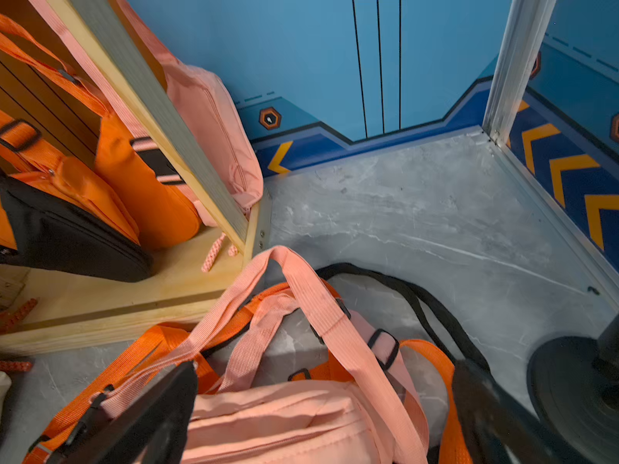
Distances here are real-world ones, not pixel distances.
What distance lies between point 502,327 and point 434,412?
12.6cm

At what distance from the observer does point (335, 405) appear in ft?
0.75

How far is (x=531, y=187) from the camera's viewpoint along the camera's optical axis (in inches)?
16.95

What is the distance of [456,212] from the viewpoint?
41.1 centimetres

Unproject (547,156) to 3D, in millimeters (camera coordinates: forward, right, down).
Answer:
(428, 418, -124)

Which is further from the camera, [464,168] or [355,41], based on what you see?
[464,168]

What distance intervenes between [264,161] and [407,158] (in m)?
0.31

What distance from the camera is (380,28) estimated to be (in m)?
0.42

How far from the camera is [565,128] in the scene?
15.00 inches

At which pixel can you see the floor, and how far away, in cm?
(404, 224), 42.5 cm

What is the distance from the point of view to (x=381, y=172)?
51.0 cm

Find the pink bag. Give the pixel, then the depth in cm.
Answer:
(275, 422), 23.6 cm

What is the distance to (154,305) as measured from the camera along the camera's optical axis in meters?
0.46

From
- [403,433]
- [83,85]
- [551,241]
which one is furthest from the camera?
[551,241]

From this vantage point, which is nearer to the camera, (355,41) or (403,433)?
(403,433)

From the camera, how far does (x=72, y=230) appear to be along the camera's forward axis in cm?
33.9

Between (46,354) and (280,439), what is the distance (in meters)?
0.48

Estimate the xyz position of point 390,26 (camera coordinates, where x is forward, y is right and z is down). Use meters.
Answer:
(0.416, 0.135, -0.317)

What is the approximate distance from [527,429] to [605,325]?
35.8cm
